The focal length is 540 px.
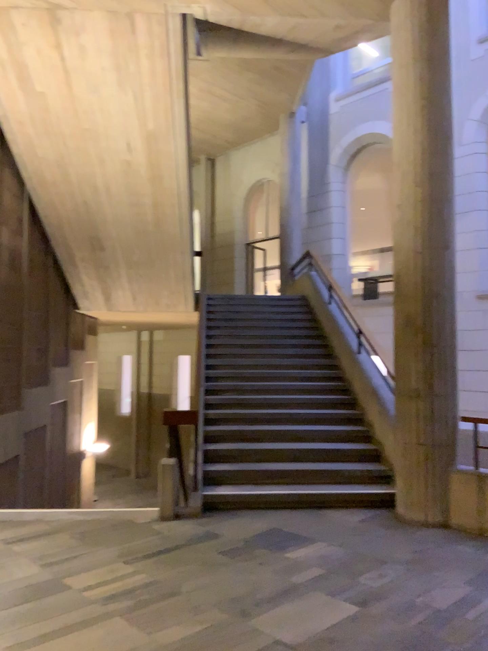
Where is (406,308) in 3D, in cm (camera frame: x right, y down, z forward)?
(144, -9, 479)

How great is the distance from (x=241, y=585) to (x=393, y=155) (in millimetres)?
3800

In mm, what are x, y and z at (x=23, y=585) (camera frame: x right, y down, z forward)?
(-1381, 1671, 3406)

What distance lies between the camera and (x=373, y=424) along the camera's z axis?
4938 millimetres

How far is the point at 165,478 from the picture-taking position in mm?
4824

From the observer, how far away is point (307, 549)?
4.03 m

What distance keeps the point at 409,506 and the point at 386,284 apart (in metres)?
1.96

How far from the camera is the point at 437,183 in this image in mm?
4859

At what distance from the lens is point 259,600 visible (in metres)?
3.20

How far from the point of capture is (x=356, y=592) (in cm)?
331

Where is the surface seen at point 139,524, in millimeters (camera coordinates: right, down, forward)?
(-882, 1755, 4641)

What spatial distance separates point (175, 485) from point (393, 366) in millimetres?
2227

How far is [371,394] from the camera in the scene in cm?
497

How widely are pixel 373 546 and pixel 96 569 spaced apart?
6.59 feet

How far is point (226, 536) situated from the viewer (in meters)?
4.32

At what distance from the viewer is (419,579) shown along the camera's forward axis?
11.5ft

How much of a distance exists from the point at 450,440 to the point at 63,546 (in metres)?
3.23
